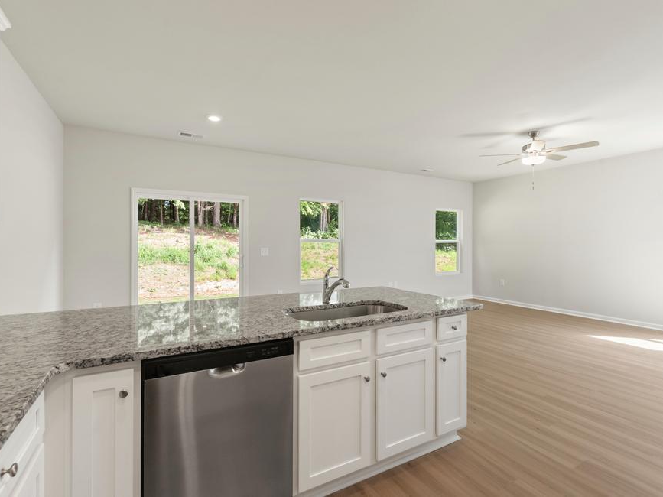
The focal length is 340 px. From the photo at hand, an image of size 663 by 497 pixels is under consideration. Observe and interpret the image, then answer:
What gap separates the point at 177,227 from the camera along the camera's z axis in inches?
181

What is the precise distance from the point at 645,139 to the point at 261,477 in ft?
19.1

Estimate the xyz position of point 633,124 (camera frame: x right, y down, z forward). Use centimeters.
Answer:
(341, -140, 383)

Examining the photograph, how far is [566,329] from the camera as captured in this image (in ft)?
16.2

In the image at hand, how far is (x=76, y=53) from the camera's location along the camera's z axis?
7.99ft

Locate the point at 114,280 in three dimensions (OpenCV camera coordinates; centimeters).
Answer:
(-269, 39, 416)

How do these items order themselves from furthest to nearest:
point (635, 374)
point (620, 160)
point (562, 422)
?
point (620, 160) → point (635, 374) → point (562, 422)

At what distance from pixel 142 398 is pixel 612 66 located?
3667 mm

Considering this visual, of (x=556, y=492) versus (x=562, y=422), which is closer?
(x=556, y=492)

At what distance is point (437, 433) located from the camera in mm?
2038

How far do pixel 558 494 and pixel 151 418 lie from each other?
2.00 metres

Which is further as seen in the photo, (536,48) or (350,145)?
(350,145)

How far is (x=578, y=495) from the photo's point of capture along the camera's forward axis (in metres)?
1.72

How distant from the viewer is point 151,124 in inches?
151

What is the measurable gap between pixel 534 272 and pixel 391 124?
454cm

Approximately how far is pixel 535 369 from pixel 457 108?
2738mm

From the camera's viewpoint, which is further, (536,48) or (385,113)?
(385,113)

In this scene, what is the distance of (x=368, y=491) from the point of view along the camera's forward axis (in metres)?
1.78

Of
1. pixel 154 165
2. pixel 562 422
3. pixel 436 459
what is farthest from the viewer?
pixel 154 165

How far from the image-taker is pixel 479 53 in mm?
2409

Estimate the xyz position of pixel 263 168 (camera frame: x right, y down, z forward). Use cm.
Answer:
(-103, -121, 511)

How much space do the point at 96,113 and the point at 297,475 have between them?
12.9 feet

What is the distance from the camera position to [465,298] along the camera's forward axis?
762cm
